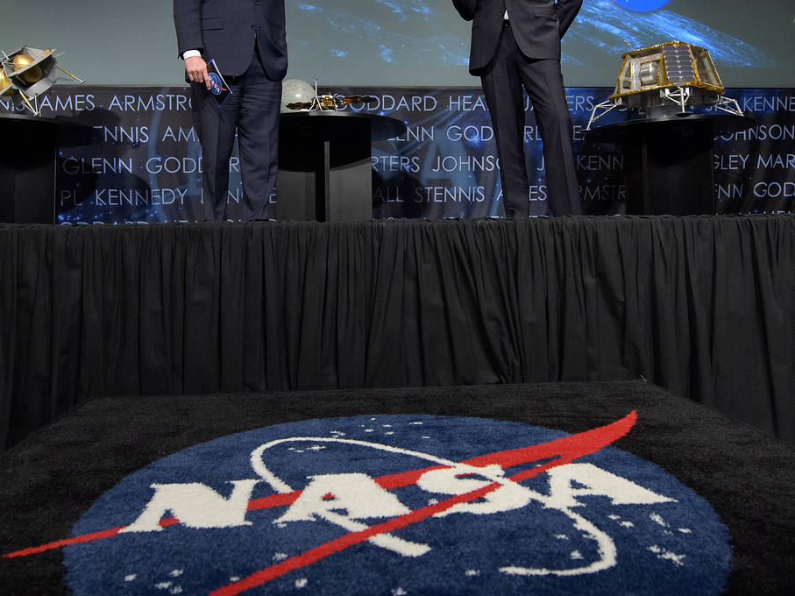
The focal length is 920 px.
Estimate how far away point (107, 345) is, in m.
3.55
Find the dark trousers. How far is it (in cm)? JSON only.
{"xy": [514, 128], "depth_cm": 477.3}
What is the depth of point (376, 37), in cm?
677.7
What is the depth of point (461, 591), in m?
2.07
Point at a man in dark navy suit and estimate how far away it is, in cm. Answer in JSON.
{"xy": [520, 36], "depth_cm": 466.5}
